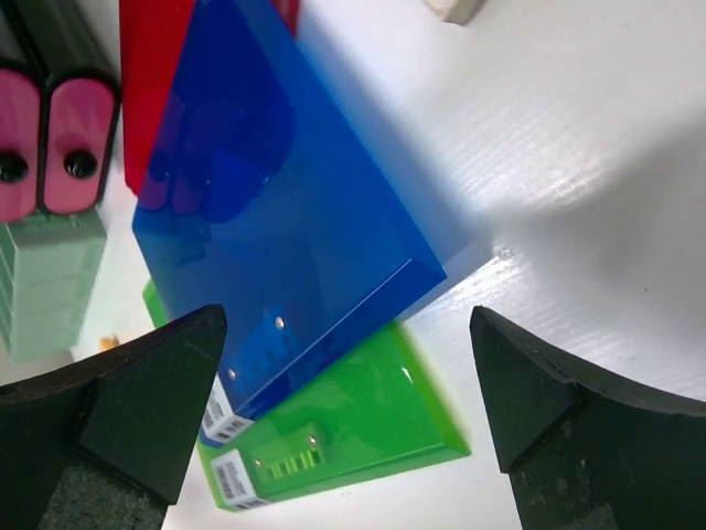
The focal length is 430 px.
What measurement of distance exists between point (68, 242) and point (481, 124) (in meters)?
0.499

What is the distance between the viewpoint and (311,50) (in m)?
0.239

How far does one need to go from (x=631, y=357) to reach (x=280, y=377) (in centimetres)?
19.5

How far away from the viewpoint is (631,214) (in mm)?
151

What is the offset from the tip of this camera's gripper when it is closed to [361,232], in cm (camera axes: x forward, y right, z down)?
(5.7, 0.5, -3.3)

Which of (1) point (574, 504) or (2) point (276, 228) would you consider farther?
(2) point (276, 228)

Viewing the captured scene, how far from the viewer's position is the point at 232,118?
0.273 m

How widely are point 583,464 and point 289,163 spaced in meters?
0.202

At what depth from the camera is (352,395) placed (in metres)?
0.263

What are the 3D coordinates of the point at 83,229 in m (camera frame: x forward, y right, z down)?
(0.508, -0.331, -0.039)

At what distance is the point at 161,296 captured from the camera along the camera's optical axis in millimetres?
422

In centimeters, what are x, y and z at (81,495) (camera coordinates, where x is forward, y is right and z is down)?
(7.6, -5.0, 4.1)

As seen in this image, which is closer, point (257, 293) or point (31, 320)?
point (257, 293)

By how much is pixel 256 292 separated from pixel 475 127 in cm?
17.0

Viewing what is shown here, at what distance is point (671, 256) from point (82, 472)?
0.174 metres

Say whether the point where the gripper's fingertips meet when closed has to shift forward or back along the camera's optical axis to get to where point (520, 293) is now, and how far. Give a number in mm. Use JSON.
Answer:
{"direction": "forward", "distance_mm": 35}

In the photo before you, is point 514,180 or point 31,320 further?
point 31,320

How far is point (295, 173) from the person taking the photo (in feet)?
0.774

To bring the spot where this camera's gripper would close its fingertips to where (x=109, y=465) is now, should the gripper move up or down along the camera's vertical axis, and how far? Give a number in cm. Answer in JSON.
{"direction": "down", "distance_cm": 2.1}

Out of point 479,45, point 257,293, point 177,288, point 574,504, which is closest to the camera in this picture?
point 574,504

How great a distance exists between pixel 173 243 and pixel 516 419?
1.105 feet

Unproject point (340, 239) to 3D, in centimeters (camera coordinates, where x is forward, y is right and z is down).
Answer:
(21.6, -1.1, -1.1)

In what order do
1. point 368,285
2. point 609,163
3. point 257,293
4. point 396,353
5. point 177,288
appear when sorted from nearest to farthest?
point 609,163 < point 368,285 < point 396,353 < point 257,293 < point 177,288

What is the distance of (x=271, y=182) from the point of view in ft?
0.829

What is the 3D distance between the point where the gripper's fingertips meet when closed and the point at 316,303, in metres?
0.090

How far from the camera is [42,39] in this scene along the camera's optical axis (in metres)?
0.378

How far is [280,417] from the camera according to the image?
0.321 meters
